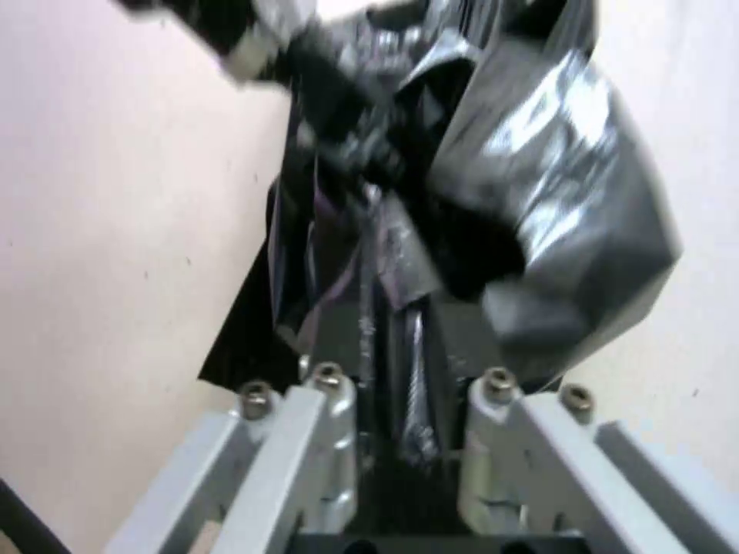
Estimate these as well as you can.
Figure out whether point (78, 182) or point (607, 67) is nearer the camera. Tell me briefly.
Point (607, 67), by the look of it.
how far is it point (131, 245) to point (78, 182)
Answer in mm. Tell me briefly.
Roughly 111 mm in a straight line.
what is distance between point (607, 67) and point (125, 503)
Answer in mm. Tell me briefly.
Just about 710 mm.
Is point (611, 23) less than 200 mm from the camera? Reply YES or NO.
NO
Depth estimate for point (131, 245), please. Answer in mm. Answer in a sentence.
It's about 490 mm away.
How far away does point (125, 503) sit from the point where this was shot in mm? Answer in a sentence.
It's about 536 mm away.
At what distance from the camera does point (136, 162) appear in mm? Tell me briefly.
Approximately 476 mm.
